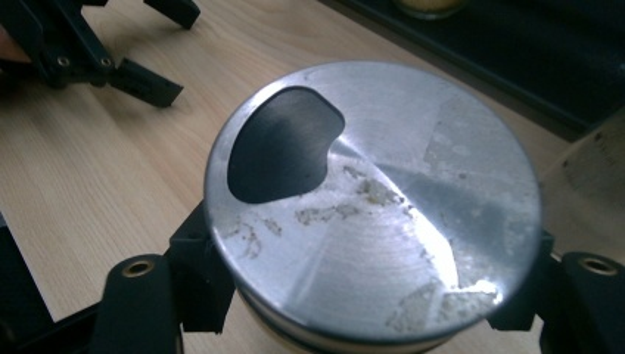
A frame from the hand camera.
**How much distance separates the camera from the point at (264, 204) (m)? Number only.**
0.077

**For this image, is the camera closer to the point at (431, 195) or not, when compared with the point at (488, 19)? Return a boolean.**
true

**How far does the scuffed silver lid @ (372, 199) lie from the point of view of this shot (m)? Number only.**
0.077

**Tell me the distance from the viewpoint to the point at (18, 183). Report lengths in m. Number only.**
0.203

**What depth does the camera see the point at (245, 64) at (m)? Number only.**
0.261

